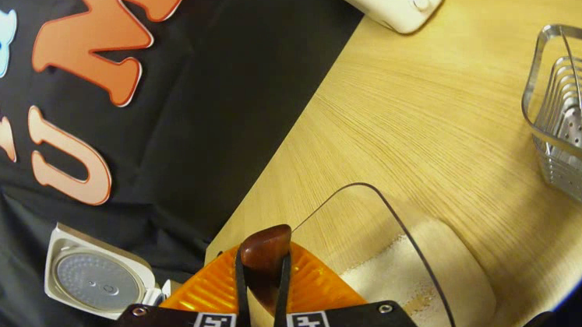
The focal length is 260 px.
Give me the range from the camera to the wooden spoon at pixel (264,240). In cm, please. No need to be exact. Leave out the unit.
11
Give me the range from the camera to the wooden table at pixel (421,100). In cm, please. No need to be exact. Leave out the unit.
27
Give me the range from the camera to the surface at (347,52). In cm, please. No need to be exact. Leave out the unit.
49
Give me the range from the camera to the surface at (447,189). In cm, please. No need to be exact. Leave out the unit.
19
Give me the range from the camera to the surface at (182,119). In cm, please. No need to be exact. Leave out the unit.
50
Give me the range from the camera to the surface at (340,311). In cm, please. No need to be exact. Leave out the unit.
7
